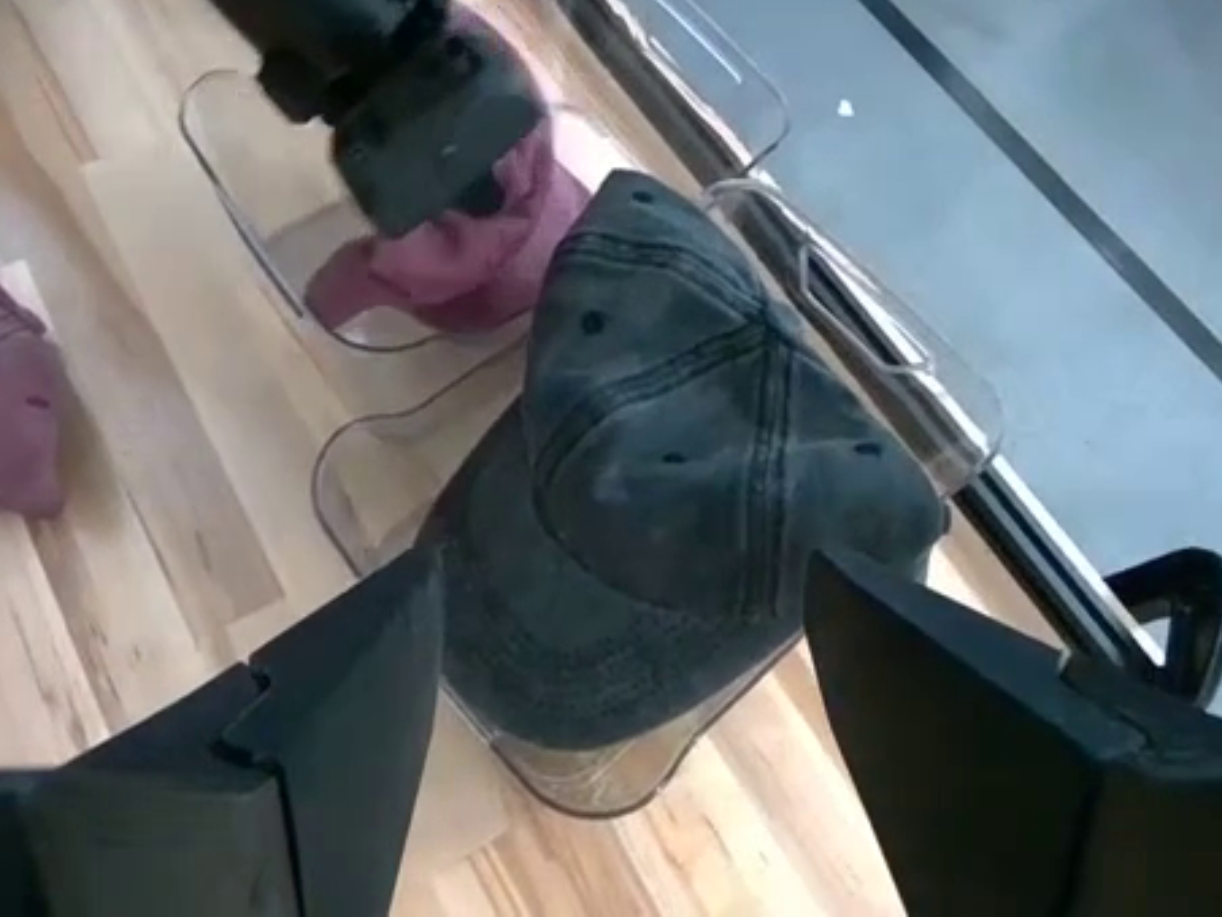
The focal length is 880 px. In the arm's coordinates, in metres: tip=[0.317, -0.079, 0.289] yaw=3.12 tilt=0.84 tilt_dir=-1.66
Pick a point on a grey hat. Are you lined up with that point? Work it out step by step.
Grey hat: pixel (690, 485)
Where the gripper would land if lowered vertically: (530, 797)
Offset right in the picture: about 0.046 m
Offset up in the picture: about 0.085 m
Picture right, in the arm's axes = (cos(yaw), sin(yaw)) = (cos(3.12), sin(3.12)) = (-1.000, 0.022)
Picture up, in the arm's axes = (-sin(yaw), cos(yaw)) = (-0.022, -1.000)
Move = offset right * picture right + offset up * picture up = 0.046 * (-1.000, 0.022) + 0.085 * (-0.022, -1.000) = (-0.048, -0.084) m
New position = tip + move = (0.317, -0.079) + (-0.048, -0.084) = (0.269, -0.163) m
Length of the move = sqrt((-0.048)^2 + (-0.084)^2) = 0.097 m
Lined up (within 0.02 m)? 0.097 >= 0.02, so no
